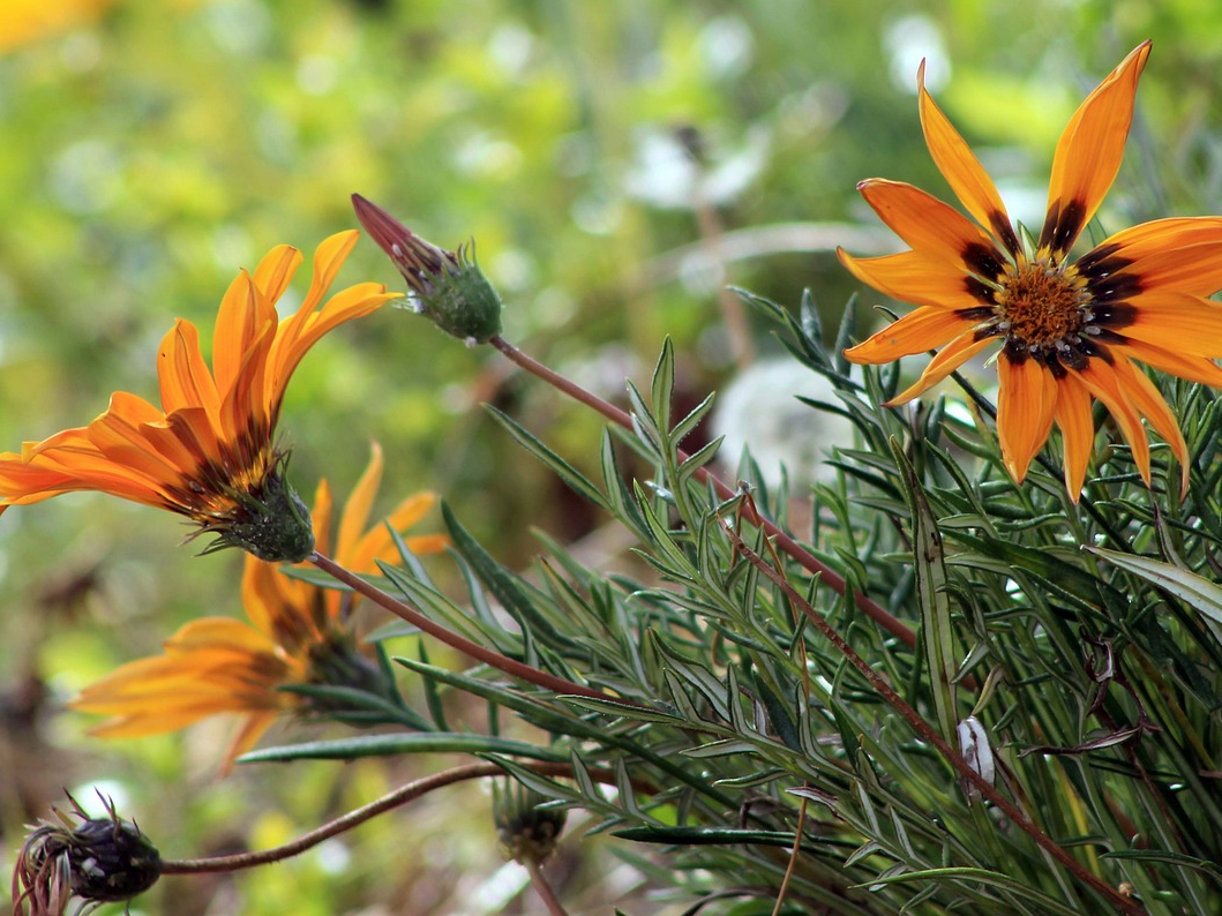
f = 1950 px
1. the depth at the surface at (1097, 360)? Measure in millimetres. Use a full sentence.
The z-distance from the camera to the surface at (1097, 360) is 273 mm.
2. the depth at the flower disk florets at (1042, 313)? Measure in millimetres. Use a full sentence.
The z-distance from the camera to the flower disk florets at (1042, 313) is 281 mm.
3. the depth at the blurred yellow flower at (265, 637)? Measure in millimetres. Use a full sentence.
The z-distance from the camera to the blurred yellow flower at (265, 637) is 344 mm.
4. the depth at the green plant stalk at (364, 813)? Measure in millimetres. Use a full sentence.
The z-distance from the camera to the green plant stalk at (364, 813) is 306 mm.
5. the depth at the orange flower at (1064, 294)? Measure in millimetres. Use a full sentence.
The z-distance from the camera to the orange flower at (1064, 294) is 279 mm.
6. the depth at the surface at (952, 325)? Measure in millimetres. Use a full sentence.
The z-distance from the camera to the surface at (952, 325) is 277 mm.
